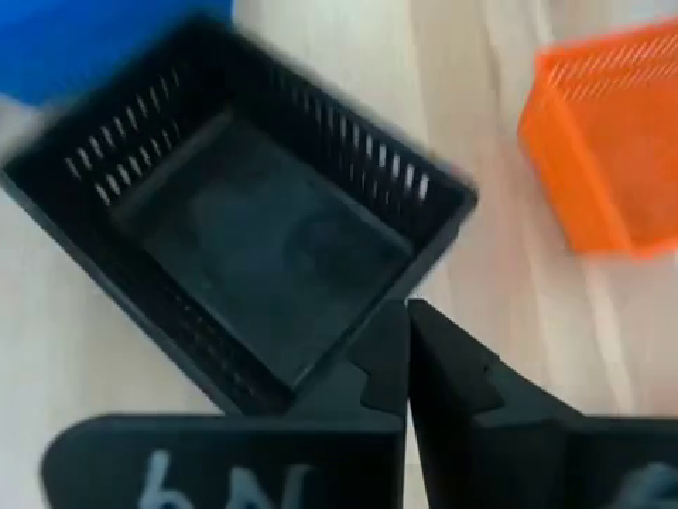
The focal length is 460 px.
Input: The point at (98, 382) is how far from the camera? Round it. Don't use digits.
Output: Twenty-three centimetres.
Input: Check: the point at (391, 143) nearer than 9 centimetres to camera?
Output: Nope.
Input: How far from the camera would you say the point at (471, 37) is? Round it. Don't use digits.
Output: Thirty centimetres.
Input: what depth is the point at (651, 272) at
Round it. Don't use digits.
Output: Twenty-seven centimetres.
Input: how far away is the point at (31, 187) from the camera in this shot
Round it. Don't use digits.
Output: Nineteen centimetres.
